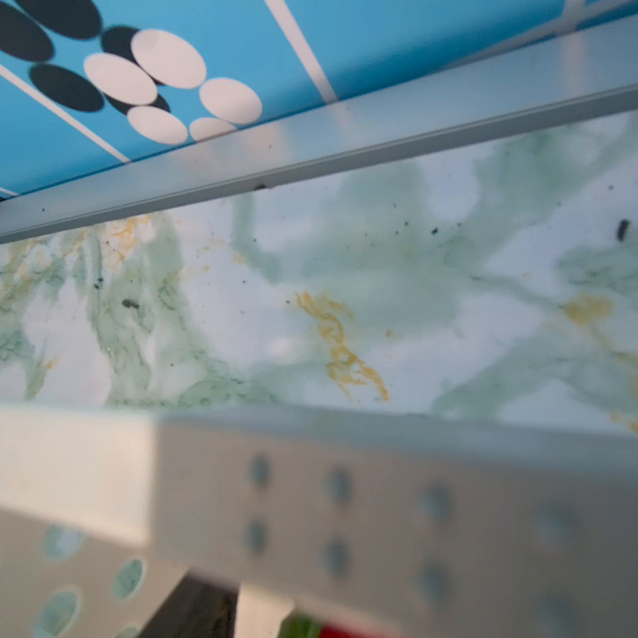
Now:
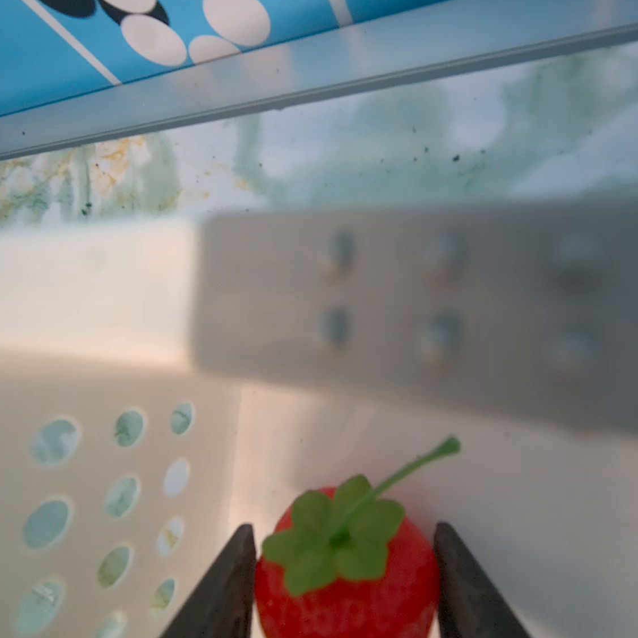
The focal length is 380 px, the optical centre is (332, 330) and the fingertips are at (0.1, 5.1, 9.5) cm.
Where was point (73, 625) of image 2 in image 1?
out of view
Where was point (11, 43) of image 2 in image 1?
[32, 135]
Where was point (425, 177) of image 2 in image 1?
[407, 250]
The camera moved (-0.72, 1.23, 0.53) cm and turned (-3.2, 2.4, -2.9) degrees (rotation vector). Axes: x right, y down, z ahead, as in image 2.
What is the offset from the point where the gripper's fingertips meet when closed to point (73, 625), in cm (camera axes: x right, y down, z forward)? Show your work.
Match in image 1: out of view, so can't triangulate
Depth ≈ 7.7 cm
Right of the camera ≈ -5.3 cm
Down from the camera ≈ 5.6 cm
From the fingertips = (right, down, depth) - fingertips = (-5.3, 5.6, 7.7) - (0.1, 5.1, 9.5) = (-5.4, 0.5, -1.8) cm
Between the fingers? no
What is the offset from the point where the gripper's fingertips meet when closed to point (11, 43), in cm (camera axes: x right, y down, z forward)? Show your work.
Match in image 1: (32, 135)
Lens distortion: small, but non-square pixels can throw off triangulation
Depth ≈ 16.5 cm
Right of the camera ≈ -14.0 cm
Down from the camera ≈ -11.6 cm
From the fingertips = (right, down, depth) - fingertips = (-14.0, -11.6, 16.5) - (0.1, 5.1, 9.5) = (-14.1, -16.7, 7.0) cm
Between the fingers? no
